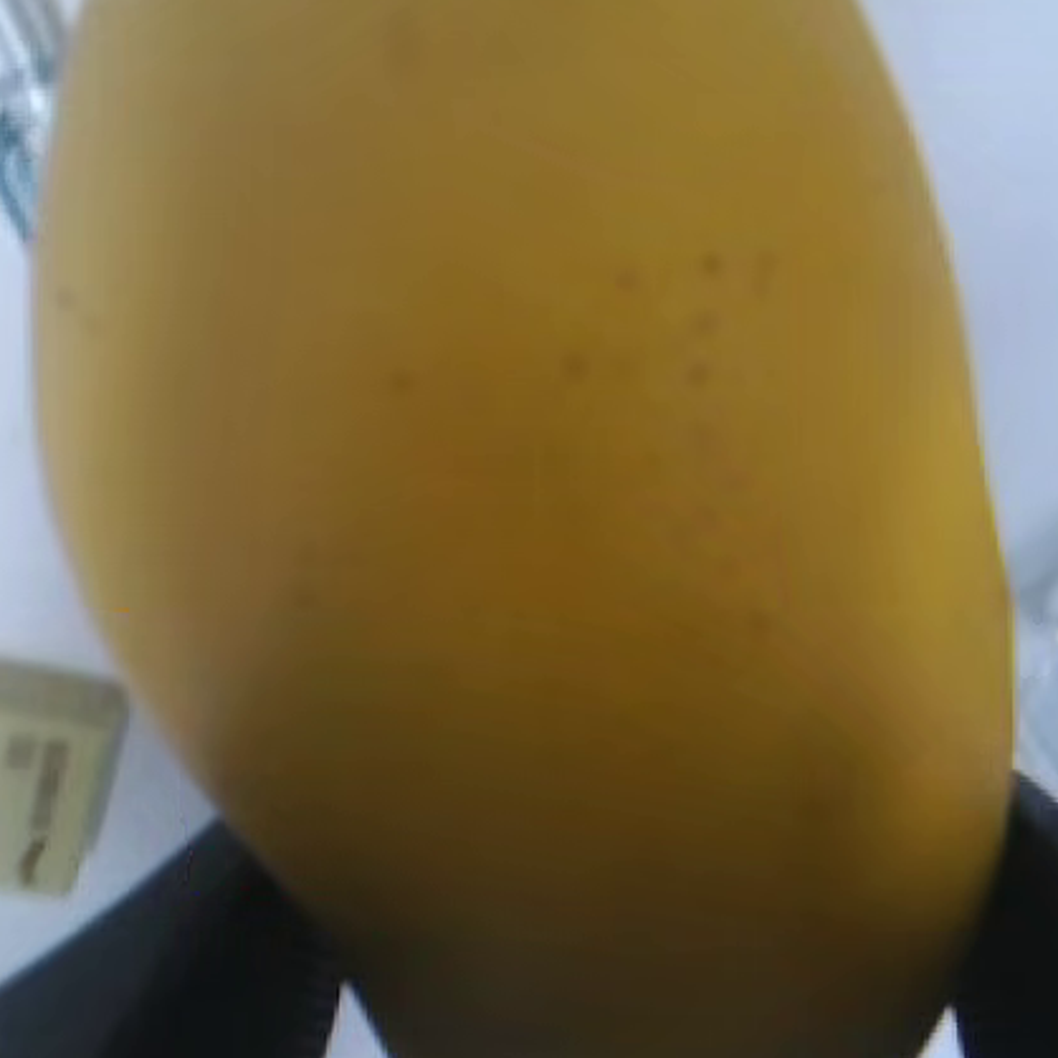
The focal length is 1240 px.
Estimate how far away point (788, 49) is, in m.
0.07
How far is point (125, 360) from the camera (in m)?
0.07
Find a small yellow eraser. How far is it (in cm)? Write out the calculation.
Pixel: (26, 750)
Endpoints: (3, 887), (42, 668)
Size in the image = sqrt((42 - 3)**2 + (887 - 668)**2) = 222 px
True size ~ 3.2 cm
Depth = focal length * true size / size in the image = 1240 * 3.2 / 222 = 17.9 cm
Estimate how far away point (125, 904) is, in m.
0.09
